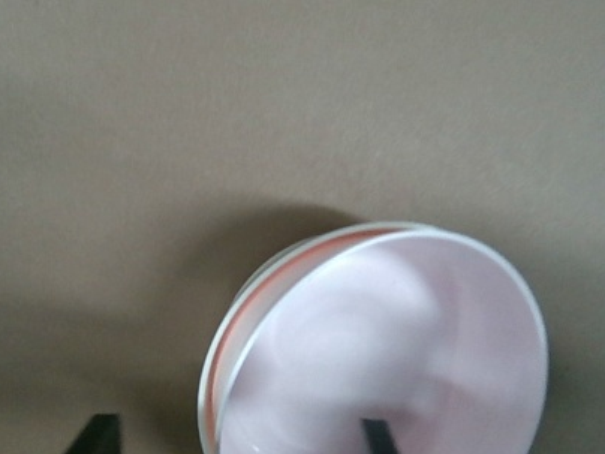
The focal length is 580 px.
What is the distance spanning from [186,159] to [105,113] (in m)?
0.03

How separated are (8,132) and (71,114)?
2.1 cm

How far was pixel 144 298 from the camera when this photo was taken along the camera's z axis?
8.23 inches

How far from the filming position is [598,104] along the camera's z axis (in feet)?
0.80

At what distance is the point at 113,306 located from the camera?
207 mm

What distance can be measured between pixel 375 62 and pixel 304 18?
0.100 ft

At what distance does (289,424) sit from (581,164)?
6.32 inches

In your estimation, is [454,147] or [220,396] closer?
[220,396]

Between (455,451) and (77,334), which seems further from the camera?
(455,451)

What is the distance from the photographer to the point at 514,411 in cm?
21.9

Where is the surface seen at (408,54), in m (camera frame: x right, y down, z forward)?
(0.039, -0.064, 0.221)

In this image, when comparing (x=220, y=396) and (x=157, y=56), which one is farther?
(x=157, y=56)

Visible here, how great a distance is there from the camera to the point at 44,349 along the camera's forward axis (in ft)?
0.66

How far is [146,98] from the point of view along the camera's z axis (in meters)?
0.20

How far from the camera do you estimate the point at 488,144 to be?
0.23m

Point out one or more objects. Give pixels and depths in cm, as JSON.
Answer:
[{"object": "pink bowl", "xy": [391, 360], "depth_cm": 22.9}]

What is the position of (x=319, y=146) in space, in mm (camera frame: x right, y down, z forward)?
(6, -30, 218)

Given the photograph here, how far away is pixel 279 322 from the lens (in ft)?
0.71
